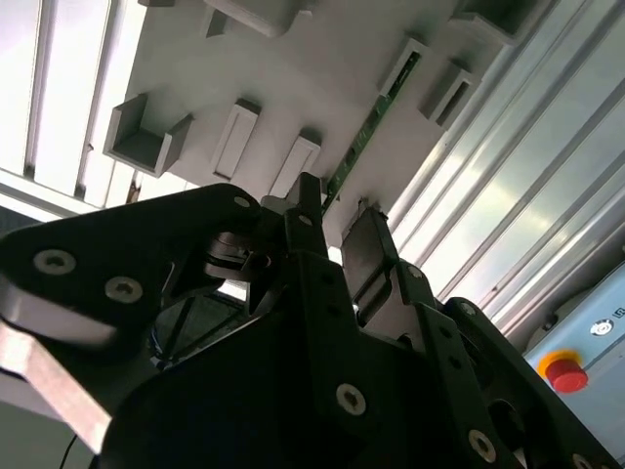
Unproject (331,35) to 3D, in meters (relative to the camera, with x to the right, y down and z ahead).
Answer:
(0.013, -0.122, 0.238)

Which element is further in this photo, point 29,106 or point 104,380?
point 29,106

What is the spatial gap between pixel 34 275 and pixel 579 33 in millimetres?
311

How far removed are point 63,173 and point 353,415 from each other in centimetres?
32.3

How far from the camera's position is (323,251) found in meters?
0.11

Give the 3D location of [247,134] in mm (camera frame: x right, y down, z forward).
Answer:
(-43, -67, 265)

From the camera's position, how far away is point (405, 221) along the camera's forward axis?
1.038 ft

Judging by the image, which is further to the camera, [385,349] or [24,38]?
[24,38]

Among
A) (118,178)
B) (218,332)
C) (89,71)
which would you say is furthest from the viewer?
(218,332)

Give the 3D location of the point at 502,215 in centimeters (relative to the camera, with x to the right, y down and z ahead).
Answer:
(15.4, -1.4, 31.0)

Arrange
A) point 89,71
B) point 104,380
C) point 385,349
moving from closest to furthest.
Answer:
point 104,380
point 385,349
point 89,71

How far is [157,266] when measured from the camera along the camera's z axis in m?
0.07

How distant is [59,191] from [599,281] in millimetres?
440

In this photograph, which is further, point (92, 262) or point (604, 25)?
point (604, 25)

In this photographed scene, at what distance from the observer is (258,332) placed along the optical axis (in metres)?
0.08

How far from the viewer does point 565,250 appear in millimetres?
325

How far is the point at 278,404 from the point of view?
0.214 ft

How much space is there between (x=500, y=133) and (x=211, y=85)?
205 millimetres

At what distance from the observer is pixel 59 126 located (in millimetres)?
282

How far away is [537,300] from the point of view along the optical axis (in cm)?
35.3

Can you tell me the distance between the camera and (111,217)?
8.1cm

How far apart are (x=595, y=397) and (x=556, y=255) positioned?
0.16 m

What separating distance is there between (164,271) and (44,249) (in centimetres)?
2.1
